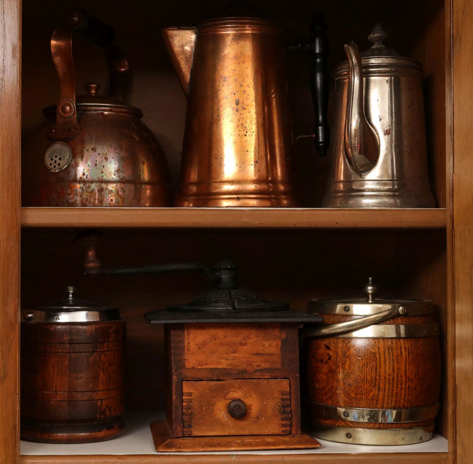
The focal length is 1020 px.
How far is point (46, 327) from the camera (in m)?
1.142
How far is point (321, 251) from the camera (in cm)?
138.9
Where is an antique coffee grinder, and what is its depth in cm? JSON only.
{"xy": [226, 366], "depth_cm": 114.1}
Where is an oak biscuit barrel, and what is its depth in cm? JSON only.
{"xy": [373, 371], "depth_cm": 114.1}
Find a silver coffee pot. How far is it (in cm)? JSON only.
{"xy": [379, 132], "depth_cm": 119.1}
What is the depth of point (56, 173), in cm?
115.8
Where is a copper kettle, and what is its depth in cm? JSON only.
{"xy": [92, 139], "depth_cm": 116.8}
